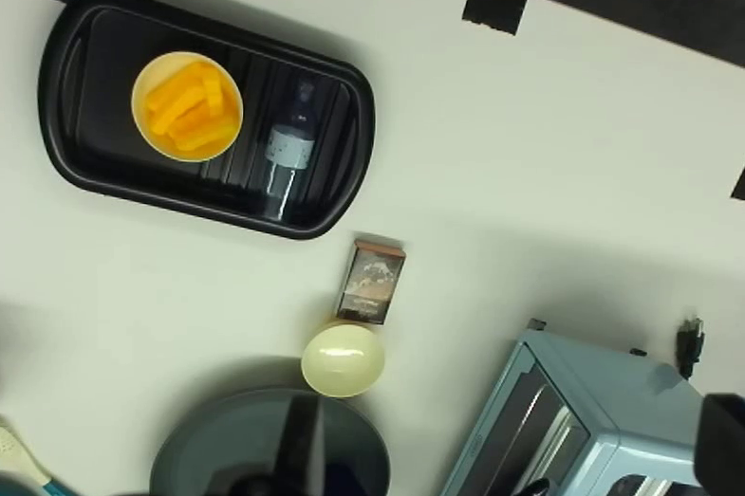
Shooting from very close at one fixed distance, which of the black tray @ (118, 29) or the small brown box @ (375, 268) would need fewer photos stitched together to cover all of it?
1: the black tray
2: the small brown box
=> 2
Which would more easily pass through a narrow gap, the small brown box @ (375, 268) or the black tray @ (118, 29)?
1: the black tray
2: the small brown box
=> 2
